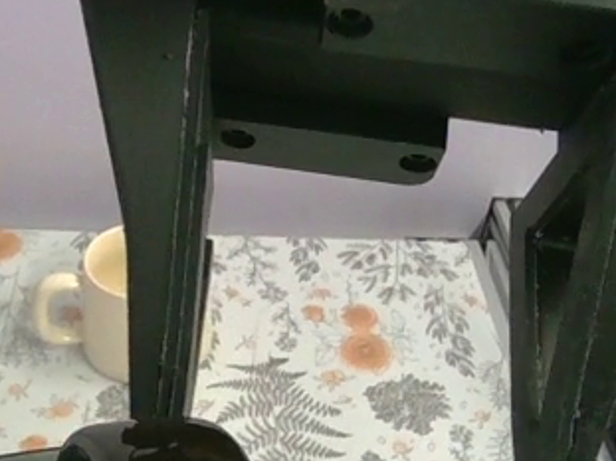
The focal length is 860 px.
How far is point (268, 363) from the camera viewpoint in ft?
2.19

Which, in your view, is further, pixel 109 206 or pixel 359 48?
pixel 109 206

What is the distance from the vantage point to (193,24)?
0.14 m

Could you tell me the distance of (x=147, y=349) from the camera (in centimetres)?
13.7

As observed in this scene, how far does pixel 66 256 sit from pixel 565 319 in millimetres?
653

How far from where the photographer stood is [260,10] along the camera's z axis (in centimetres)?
16.6

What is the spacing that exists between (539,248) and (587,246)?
3.7cm

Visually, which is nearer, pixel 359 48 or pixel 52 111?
pixel 359 48

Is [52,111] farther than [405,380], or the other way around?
[52,111]

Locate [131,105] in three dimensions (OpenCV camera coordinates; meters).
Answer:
(-0.029, -0.020, 0.138)

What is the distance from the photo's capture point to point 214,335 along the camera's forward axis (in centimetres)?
68.5

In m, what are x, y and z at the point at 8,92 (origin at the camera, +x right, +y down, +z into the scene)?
(-0.272, -0.126, 0.758)

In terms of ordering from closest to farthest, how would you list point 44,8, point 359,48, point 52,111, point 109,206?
point 359,48, point 44,8, point 52,111, point 109,206

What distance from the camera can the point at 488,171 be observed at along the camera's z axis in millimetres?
854

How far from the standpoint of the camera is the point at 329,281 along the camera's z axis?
29.60 inches

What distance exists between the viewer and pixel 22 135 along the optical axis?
30.89 inches

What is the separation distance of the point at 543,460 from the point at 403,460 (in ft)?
1.57

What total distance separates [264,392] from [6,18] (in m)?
0.39

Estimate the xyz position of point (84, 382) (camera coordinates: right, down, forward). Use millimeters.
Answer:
(-170, 115, 629)

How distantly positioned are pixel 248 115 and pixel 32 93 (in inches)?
24.86

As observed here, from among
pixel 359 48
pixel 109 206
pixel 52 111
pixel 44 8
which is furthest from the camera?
pixel 109 206

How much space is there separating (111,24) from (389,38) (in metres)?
0.05

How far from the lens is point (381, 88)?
7.13 inches
